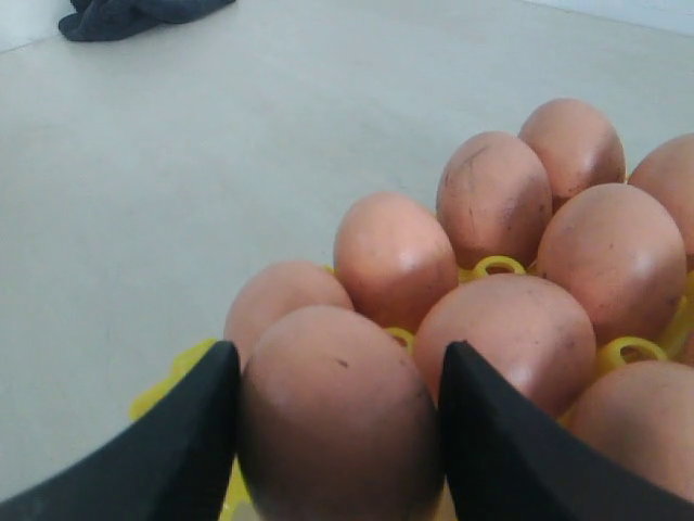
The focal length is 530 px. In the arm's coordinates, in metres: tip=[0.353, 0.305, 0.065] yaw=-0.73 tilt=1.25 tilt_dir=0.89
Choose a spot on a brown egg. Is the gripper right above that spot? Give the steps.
Brown egg: pixel (337, 417)
Going straight down, the gripper lands at: (343, 379)
Offset right in the picture ≈ 0.001 m
Offset up in the picture ≈ -0.021 m
Picture right, in the arm's axes = (cos(yaw), sin(yaw)) = (cos(-0.73), sin(-0.73)) = (0.745, -0.667)
Picture up, in the arm's axes = (-sin(yaw), cos(yaw)) = (0.667, 0.745)
Move = offset right · picture right + offset up · picture up = 0.001 · (0.745, -0.667) + (-0.021) · (0.667, 0.745) = (-0.013, -0.016) m
Target = tip + move = (0.353, 0.305) + (-0.013, -0.016) = (0.340, 0.289) m
Length of the move = √((-0.013)² + (-0.016)²) = 0.021 m
Lined up (within 0.02 m)? 0.021 ≥ 0.02, so no
